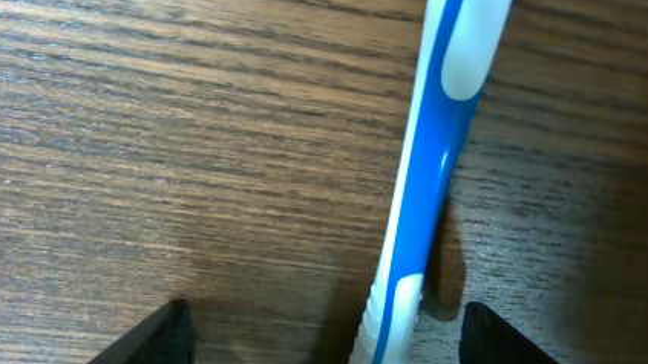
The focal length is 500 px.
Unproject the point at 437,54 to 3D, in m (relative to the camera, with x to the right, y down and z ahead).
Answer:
(0.016, -0.018, 0.068)

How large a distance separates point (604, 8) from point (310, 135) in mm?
49

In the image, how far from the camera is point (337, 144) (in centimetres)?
8.2

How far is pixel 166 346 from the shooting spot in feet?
0.271

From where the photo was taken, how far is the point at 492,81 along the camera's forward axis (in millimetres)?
78

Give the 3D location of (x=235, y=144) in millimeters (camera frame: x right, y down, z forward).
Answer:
(-14, -6, 81)

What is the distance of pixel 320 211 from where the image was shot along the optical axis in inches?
3.49

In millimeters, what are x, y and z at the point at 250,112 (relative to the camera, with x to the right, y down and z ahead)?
(-12, -11, 79)

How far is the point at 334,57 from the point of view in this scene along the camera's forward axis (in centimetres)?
7.5

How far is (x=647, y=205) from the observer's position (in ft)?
0.303

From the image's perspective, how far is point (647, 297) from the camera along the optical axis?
0.104 metres

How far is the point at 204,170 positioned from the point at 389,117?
32 millimetres

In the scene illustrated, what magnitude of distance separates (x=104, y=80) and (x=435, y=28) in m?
0.049

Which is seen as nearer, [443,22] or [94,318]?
[443,22]

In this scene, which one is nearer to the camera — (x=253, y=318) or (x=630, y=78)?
(x=630, y=78)

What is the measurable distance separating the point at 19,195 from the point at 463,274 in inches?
3.19

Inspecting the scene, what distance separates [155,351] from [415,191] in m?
0.047

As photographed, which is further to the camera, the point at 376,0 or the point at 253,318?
the point at 253,318

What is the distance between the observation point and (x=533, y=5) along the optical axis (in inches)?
2.85

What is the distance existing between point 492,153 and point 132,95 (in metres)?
0.060

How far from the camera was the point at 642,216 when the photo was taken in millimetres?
94
